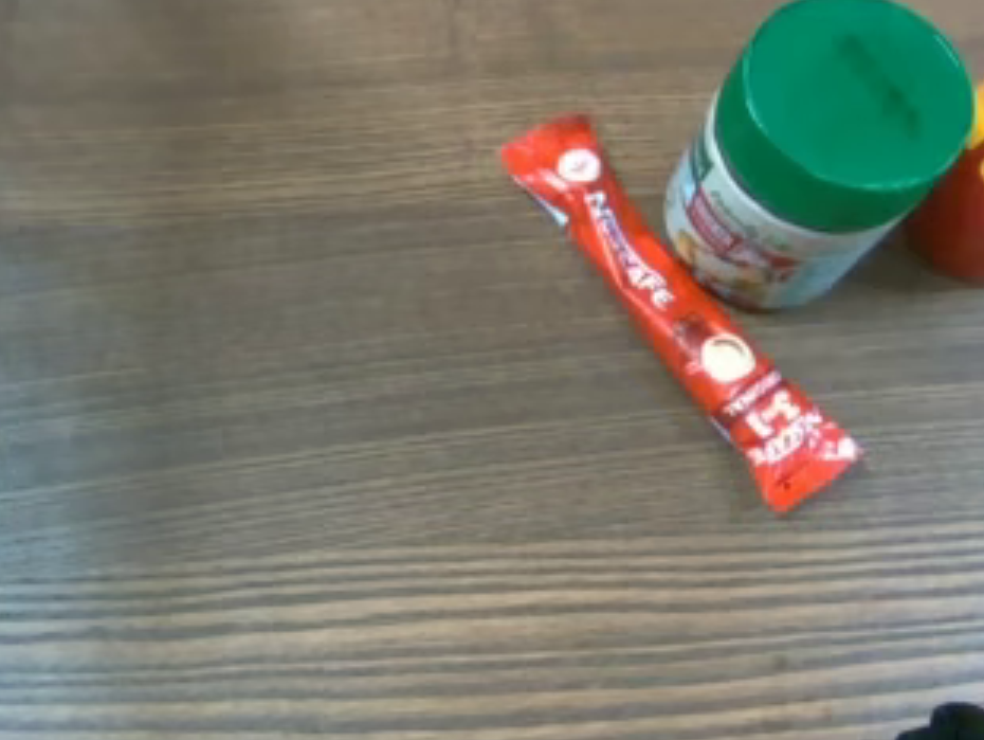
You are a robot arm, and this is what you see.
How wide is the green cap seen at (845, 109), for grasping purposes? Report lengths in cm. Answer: I'd put it at 6.7 centimeters.
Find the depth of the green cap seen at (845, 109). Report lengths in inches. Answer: The camera is 11.0 inches from the green cap seen at (845, 109).
